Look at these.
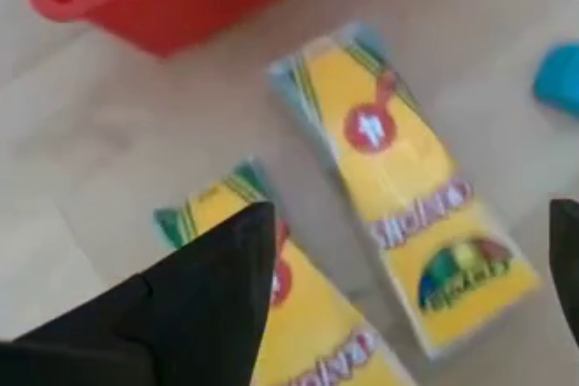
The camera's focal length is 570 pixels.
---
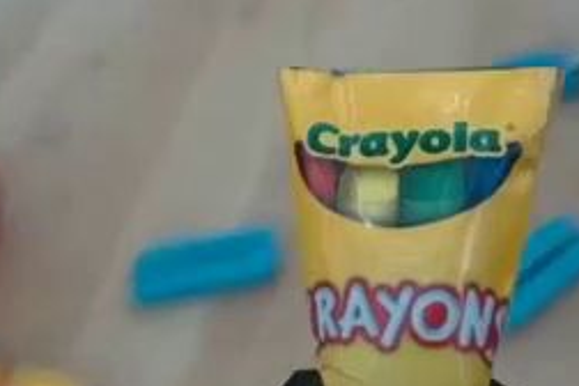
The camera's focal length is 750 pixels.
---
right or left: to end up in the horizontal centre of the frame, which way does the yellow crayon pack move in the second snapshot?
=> left
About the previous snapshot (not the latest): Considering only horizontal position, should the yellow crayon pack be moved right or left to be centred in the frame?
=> left
